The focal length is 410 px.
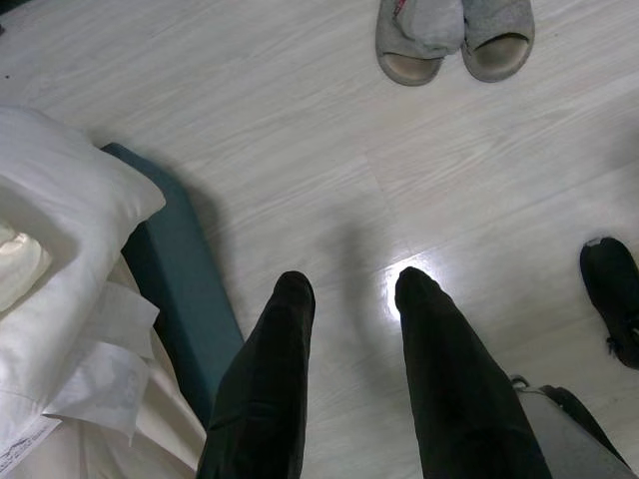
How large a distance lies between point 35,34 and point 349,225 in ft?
2.65

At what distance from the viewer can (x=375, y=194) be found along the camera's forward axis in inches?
26.35

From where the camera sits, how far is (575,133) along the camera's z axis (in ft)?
2.00

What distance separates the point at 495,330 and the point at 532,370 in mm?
75

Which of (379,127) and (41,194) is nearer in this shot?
(41,194)

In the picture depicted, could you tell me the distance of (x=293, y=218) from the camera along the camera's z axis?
0.70 metres

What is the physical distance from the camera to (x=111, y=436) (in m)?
0.31

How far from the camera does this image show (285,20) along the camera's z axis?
2.378 feet

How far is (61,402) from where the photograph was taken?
27.0 centimetres

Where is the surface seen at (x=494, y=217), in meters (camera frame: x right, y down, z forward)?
(0.265, -0.037, 0.625)

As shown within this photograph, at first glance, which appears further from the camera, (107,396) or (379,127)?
(379,127)

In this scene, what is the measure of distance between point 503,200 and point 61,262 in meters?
0.58

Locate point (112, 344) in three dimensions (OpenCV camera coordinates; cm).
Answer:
(-16.1, 8.0, 31.3)

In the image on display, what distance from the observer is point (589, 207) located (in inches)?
23.53

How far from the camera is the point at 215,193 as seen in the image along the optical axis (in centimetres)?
74.1

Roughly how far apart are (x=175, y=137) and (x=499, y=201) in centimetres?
58.2

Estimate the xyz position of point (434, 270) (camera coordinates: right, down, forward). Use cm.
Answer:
(17.7, 4.7, 64.0)

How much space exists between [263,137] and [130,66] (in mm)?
332

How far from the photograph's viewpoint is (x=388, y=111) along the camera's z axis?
672 millimetres

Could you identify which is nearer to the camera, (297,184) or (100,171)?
(100,171)

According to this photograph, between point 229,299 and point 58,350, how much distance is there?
18.16 inches
